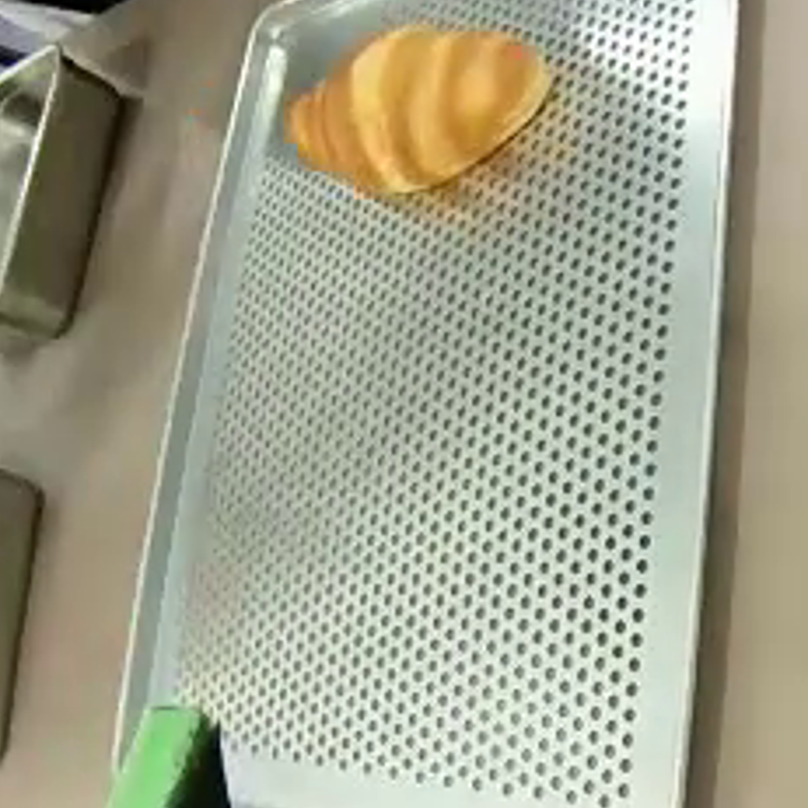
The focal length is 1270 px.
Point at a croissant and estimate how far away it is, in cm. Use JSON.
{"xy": [417, 103], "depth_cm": 49.6}
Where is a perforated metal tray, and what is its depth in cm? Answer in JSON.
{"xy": [431, 512], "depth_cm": 47.9}
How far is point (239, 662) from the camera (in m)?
0.520
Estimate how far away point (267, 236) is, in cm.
60.2
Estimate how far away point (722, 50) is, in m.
0.458
